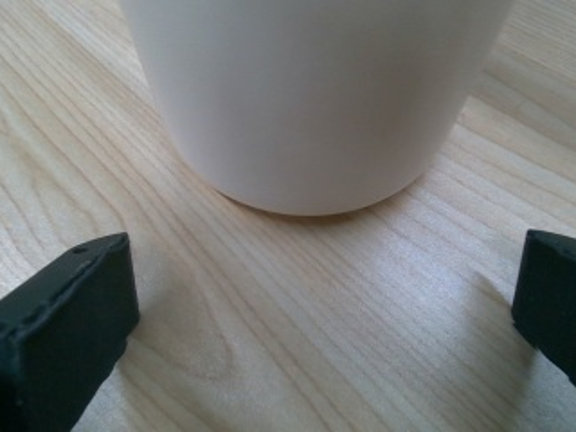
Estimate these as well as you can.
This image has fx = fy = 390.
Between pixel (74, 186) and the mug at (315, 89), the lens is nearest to the mug at (315, 89).
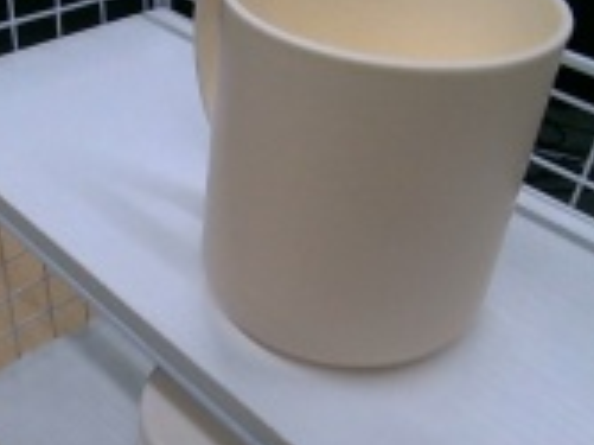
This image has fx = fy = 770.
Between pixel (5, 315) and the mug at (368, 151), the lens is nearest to the mug at (368, 151).
